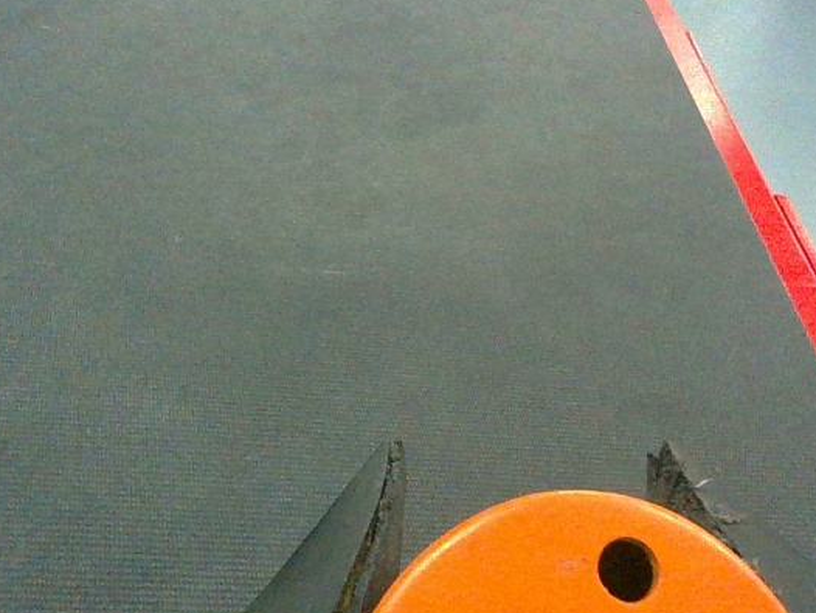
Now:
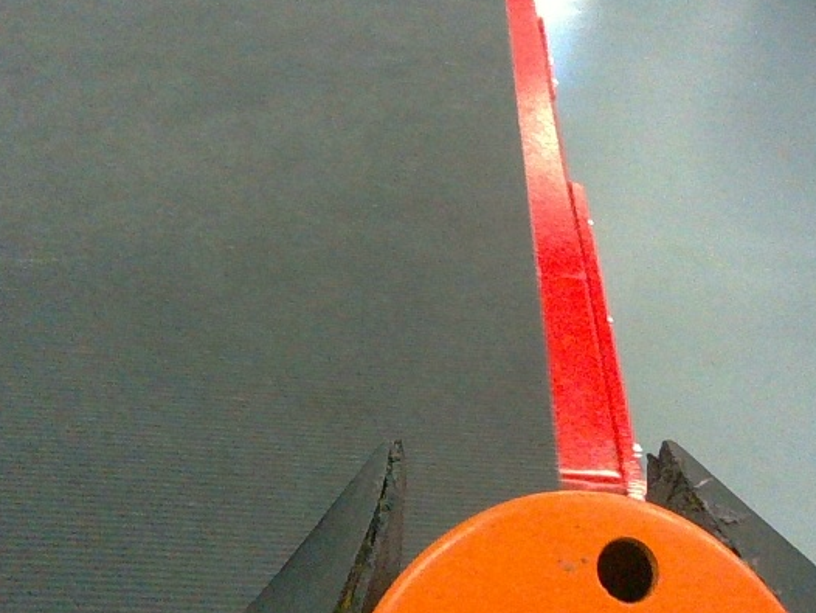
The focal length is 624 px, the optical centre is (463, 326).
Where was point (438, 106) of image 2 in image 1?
[632, 120]
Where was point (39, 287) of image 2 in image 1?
[358, 296]
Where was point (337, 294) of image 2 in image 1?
[618, 303]
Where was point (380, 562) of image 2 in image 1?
on the gripper
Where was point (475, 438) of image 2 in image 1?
[788, 437]
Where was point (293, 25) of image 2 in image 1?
[471, 39]
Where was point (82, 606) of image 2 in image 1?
hidden
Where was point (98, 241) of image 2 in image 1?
[389, 252]
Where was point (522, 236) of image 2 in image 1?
[756, 248]
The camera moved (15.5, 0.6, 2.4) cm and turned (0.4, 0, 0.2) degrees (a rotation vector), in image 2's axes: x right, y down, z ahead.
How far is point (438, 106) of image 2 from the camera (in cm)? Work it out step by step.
In image 1: (632, 120)
Lens distortion: small
Corrected for the turn = (632, 120) rotated by (-0.4, 0, -0.2) degrees = (631, 124)
Disparity in x = 631 - 438 = 193 px
Pixels from centre = 631 - 463 = 168 px
Depth = (focal length · move right - pixels from centre · move ahead) / disparity = (624 · 15.5 - 168 · 2.4) / 193 = (9672 - 403.2) / 193 = 9268.8 / 193 = 48.0 cm
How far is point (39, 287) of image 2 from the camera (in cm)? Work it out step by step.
In image 1: (358, 296)
Lens distortion: small
Corrected for the turn = (358, 296) rotated by (-0.4, 0, -0.2) degrees = (358, 301)
Disparity in x = 358 - 39 = 319 px
Pixels from centre = 358 - 463 = -105 px
Depth = (focal length · move right - pixels from centre · move ahead) / disparity = (624 · 15.5 - (-105) · 2.4) / 319 = (9672 - (-252)) / 319 = 9924 / 319 = 31.1 cm
